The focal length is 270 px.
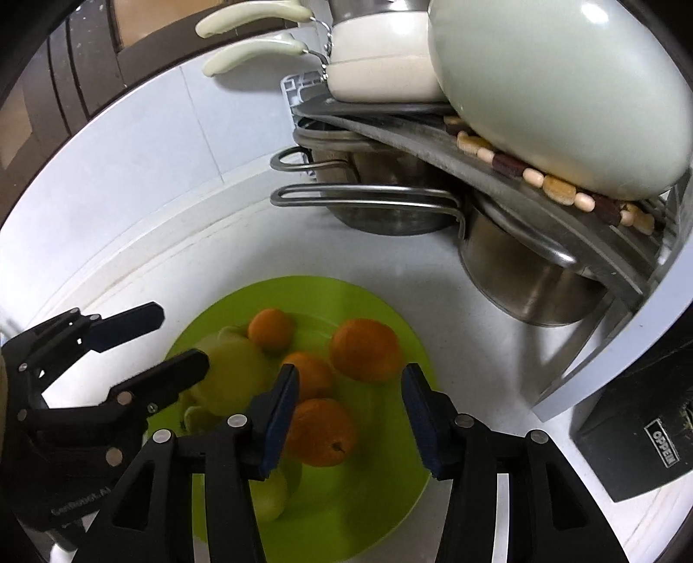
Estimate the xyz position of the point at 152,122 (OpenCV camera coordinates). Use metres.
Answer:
(-0.263, -0.230, 0.221)

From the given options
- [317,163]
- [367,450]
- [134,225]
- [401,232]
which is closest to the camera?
[367,450]

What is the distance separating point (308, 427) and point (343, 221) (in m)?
0.232

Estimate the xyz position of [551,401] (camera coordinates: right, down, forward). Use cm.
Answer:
(10.9, 5.7, 10.7)

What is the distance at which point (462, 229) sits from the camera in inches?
7.82

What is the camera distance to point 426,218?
0.822ft

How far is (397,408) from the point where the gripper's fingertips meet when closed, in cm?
4.8

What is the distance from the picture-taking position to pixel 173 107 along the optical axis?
0.732ft

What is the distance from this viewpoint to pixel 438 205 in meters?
0.192

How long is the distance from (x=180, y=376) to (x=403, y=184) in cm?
20.9

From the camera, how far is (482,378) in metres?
0.167

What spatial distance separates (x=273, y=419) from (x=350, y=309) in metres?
0.128

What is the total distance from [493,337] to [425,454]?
0.466 feet

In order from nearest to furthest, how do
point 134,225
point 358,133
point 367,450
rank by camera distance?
point 367,450 → point 358,133 → point 134,225

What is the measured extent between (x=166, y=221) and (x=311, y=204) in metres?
0.264

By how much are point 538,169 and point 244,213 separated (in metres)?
0.367

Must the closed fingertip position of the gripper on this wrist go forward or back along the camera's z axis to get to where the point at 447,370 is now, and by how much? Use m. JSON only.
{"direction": "forward", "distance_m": 0.047}

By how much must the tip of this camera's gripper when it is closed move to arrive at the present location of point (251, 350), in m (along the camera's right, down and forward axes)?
(-0.069, 0.000, 0.044)

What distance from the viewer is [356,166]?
21.2 centimetres

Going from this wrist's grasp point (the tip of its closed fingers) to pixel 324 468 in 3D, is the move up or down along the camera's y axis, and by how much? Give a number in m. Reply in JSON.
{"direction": "down", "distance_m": 0.070}

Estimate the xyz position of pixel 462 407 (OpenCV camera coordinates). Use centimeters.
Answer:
(7.5, 7.4, 15.7)

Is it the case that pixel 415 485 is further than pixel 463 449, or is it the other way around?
pixel 415 485

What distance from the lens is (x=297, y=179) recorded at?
0.375 meters

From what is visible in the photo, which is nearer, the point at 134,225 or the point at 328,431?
the point at 328,431

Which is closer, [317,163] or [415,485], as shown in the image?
[415,485]

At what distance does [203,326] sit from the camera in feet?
0.688

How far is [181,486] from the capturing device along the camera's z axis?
52 millimetres
